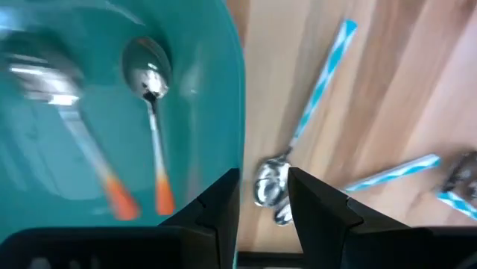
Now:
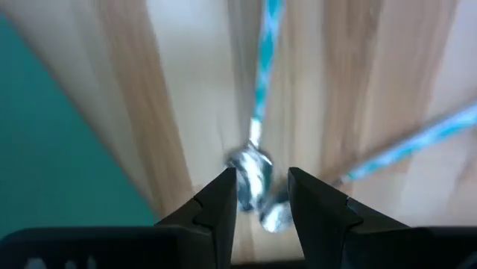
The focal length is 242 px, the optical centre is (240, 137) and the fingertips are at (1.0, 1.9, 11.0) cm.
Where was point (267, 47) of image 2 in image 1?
[319, 90]
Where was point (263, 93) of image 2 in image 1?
[306, 119]
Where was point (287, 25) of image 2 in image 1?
[333, 80]
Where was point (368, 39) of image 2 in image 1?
[379, 99]
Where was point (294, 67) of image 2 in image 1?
[328, 107]
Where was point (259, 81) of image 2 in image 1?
[306, 111]
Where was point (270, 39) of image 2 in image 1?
[323, 85]
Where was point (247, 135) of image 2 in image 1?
[283, 148]
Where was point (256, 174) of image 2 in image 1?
[277, 178]
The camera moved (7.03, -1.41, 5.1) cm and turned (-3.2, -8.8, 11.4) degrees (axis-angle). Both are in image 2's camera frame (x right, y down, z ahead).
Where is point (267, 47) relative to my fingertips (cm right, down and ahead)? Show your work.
Same point in image 1: (319, 90)
Lens distortion: small
Without the rotation = (319, 90) rotated by (3.2, 8.8, -11.4) degrees = (350, 53)
Parallax in x = 350 - 267 = 83 px
Pixels from centre = 350 - 240 = 110 px
Depth = (focal length · move right - pixels from centre · move ahead) / parallax = (242 · 7.03 - 110 · 5.1) / 83 = (1701.26 - 561) / 83 = 1140.26 / 83 = 13.7 cm
Right of the camera = (x - centre x) · depth / focal length = (267 - 240) · 13.7 / 242 = 1.5 cm
Down from the camera = (y - centre y) · depth / focal length = (47 - 137) · 13.7 / 242 = -5.1 cm
Offset = (right, down, depth) - fingertips = (1.5, -5.1, 13.7) - (1.0, 1.9, 11.0) = (0.5, -7.0, 2.7) cm
Would the fingertips close on that exact spot? no
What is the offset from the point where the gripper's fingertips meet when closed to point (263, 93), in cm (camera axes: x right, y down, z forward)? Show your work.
Same point in image 1: (306, 119)
Lens distortion: small
Without the rotation = (306, 119) rotated by (3.2, 8.8, -11.4) degrees = (342, 87)
Parallax in x = 342 - 263 = 79 px
Pixels from centre = 342 - 240 = 102 px
Depth = (focal length · move right - pixels from centre · move ahead) / parallax = (242 · 7.03 - 102 · 5.1) / 79 = (1701.26 - 520.2) / 79 = 1181.06 / 79 = 15.0 cm
Right of the camera = (x - centre x) · depth / focal length = (263 - 240) · 15.0 / 242 = 1.4 cm
Down from the camera = (y - centre y) · depth / focal length = (93 - 137) · 15.0 / 242 = -2.7 cm
Offset = (right, down, depth) - fingertips = (1.4, -2.7, 15.0) - (1.0, 1.9, 11.0) = (0.4, -4.6, 4.0) cm
Would the fingertips close on that exact spot? no
